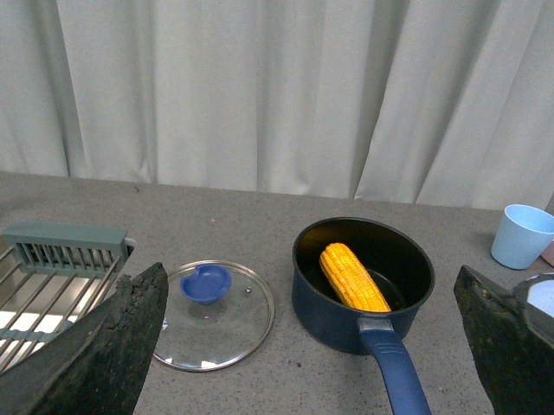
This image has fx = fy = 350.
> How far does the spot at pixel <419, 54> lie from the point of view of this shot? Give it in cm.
About 53.8 centimetres.
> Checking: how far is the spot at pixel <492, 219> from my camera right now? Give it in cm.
About 67.5 centimetres.
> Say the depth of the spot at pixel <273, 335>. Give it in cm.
About 42.1 centimetres.
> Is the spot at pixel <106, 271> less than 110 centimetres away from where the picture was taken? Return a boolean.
True
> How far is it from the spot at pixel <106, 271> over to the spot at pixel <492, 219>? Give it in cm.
About 71.3 centimetres.
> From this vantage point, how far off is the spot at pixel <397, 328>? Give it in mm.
About 368 millimetres.
